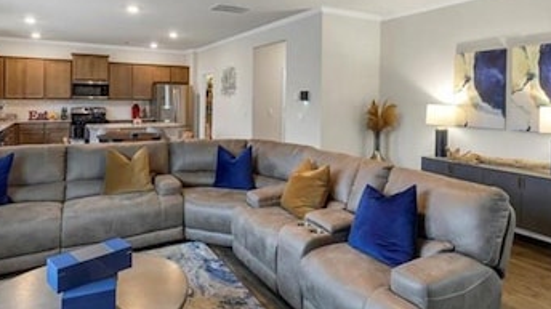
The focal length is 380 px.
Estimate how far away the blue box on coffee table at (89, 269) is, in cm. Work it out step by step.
Opposite edges: (46, 277), (132, 251)
Physical size ~ 41.3 cm
Size in the image = sqrt((132 - 46)**2 + (277 - 251)**2) = 90 px
Depth = focal length * physical size / size in the image = 380 * 41.3 / 90 = 174.4 cm
